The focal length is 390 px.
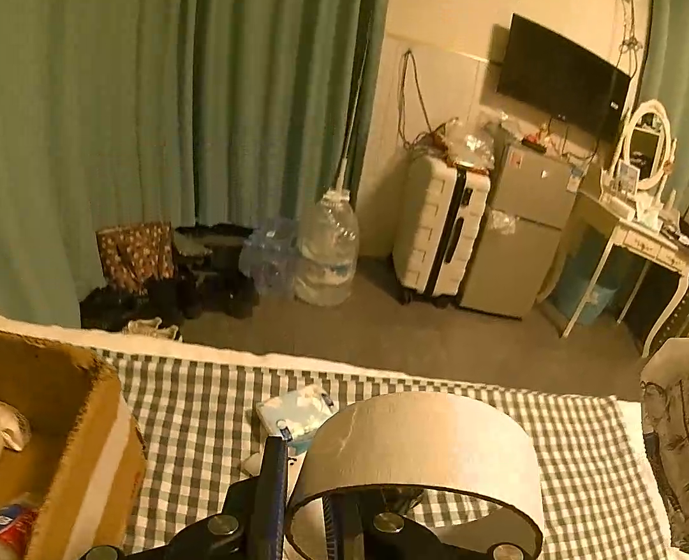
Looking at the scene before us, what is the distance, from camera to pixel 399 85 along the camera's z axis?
165.2 cm

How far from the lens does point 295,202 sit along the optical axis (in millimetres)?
1967

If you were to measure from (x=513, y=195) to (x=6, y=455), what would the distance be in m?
1.686

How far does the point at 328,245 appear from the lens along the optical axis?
147.4 cm

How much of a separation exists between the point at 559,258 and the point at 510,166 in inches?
29.97

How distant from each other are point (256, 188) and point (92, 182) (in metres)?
0.895

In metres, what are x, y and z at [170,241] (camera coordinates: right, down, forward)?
(-0.742, -0.185, 1.579)

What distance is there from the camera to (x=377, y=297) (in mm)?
1735

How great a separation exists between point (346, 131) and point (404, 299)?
2.761 feet

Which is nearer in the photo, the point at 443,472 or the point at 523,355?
the point at 443,472

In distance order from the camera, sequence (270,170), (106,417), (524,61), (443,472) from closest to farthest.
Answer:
(443,472) < (106,417) < (524,61) < (270,170)

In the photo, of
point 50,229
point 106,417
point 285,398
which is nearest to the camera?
point 106,417

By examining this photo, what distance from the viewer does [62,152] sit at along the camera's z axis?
90.6 cm

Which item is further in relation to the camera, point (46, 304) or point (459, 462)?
point (46, 304)

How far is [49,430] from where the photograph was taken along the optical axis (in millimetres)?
277

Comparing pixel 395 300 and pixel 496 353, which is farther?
pixel 395 300

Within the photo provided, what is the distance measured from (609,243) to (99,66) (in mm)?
2105

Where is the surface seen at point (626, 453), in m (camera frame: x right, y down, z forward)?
(0.397, 0.208, 0.396)

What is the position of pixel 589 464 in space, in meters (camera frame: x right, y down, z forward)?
(0.319, 0.212, 0.386)

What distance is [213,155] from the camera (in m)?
1.825

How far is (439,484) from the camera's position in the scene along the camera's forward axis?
0.256ft

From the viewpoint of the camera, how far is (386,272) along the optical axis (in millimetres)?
1935

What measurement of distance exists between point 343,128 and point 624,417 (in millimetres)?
1665
